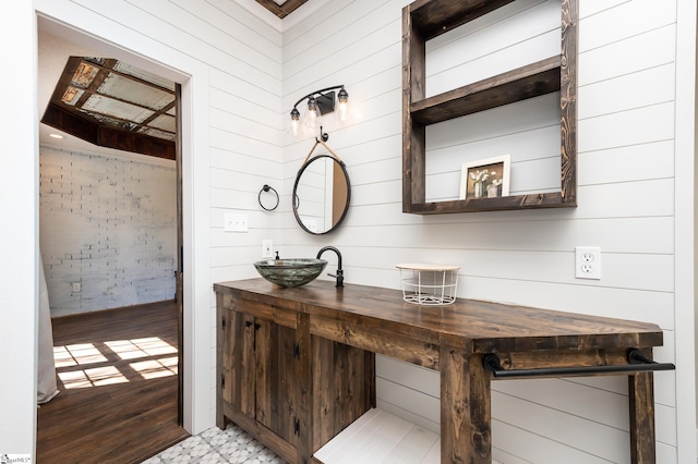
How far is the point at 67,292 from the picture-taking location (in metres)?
4.54

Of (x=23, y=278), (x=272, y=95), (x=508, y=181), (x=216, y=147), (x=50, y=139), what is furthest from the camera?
(x=50, y=139)

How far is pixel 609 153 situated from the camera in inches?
47.1

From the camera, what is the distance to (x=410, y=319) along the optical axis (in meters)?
1.17

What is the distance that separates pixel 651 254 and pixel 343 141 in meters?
1.66

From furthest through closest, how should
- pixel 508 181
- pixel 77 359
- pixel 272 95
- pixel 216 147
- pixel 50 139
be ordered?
1. pixel 50 139
2. pixel 77 359
3. pixel 272 95
4. pixel 216 147
5. pixel 508 181

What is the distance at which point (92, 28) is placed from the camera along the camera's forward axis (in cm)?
153

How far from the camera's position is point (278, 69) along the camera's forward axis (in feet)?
8.11

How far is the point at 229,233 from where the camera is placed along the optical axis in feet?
6.93

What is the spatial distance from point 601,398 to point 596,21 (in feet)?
5.04

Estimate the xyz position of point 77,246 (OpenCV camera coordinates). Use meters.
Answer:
(-4.21, 0.23, 4.68)

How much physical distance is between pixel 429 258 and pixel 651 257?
87cm

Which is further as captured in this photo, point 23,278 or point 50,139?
point 50,139

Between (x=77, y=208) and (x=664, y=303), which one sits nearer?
(x=664, y=303)

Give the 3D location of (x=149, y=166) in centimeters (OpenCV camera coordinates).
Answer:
(-364, -121, 551)

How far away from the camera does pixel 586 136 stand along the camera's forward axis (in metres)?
1.24

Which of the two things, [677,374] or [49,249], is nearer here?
[677,374]

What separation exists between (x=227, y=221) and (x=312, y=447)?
4.75 ft

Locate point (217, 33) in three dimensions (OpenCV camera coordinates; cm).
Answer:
(-90, -137, 207)

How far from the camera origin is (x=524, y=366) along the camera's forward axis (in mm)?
985

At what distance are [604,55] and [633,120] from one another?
298 mm

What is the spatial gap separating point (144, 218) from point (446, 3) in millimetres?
5804

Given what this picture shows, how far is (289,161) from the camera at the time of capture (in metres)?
2.42
